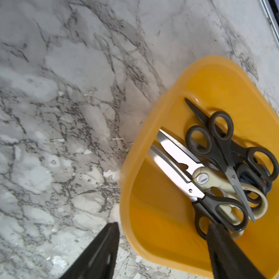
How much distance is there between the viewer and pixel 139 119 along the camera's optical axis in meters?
0.170

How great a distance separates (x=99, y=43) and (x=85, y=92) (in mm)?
44

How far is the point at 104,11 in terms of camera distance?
0.153 metres

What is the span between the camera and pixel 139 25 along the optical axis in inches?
6.43

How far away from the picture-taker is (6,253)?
5.71 inches

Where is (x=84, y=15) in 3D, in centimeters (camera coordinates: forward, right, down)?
(14.9, -4.7, -10.2)

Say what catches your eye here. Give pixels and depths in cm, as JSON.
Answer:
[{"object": "cream-handled kitchen shears", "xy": [202, 178], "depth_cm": 16.3}, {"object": "scissors", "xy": [222, 154], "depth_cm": 16.2}]

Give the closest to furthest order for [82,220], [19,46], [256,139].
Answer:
[19,46] → [82,220] → [256,139]

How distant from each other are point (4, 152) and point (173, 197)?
0.525ft

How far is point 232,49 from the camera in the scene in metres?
0.203

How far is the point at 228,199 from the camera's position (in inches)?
6.42

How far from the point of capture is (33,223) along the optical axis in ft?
0.488

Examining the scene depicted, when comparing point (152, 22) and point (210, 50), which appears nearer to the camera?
point (152, 22)

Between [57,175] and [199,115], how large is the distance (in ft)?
0.488

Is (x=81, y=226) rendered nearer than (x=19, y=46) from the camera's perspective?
No

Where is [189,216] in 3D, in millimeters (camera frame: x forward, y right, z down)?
(187, 63, 89)

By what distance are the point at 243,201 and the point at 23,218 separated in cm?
21.3

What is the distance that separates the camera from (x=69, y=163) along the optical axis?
154 millimetres
